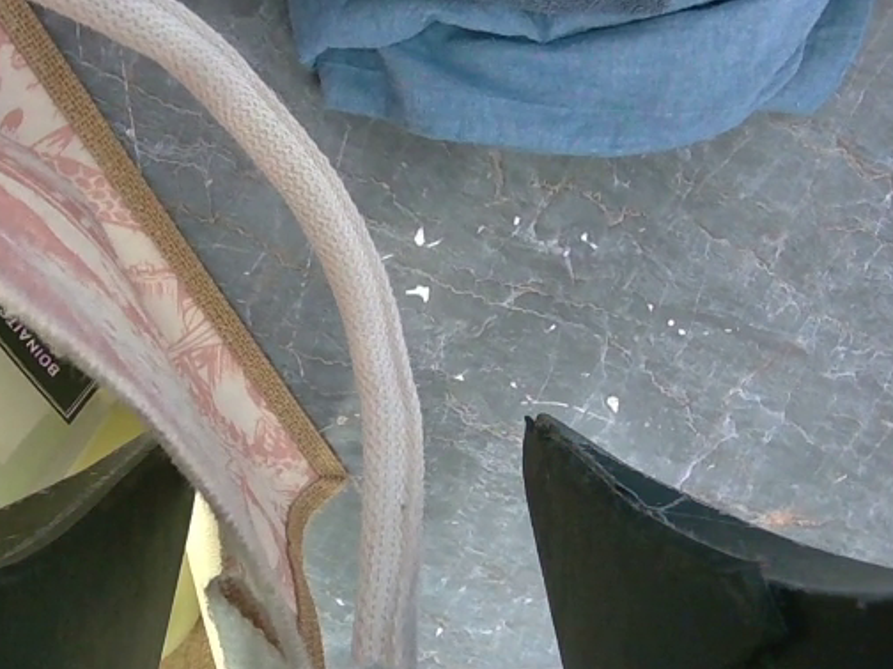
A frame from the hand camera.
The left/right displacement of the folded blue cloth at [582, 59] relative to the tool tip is 78 mm to the right.
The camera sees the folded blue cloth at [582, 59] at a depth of 240 mm.
